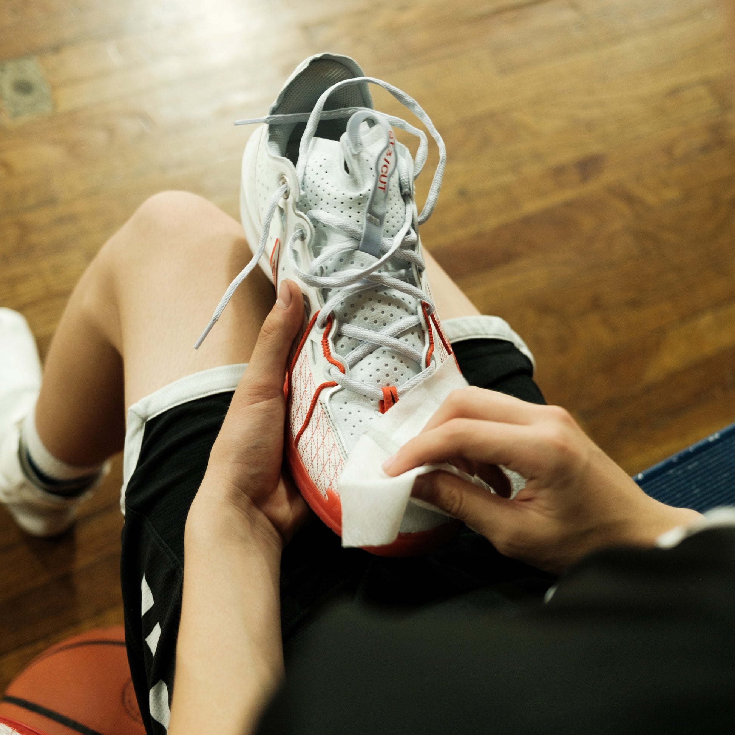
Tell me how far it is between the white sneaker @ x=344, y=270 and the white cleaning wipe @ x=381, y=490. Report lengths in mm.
138
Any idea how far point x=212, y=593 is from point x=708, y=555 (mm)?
220
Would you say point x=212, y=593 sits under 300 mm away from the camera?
No.
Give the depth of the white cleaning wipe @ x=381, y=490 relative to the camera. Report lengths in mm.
409
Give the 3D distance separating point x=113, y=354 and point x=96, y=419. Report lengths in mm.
52
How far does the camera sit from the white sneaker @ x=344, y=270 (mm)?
493
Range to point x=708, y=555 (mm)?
340
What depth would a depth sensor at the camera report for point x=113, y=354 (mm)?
574
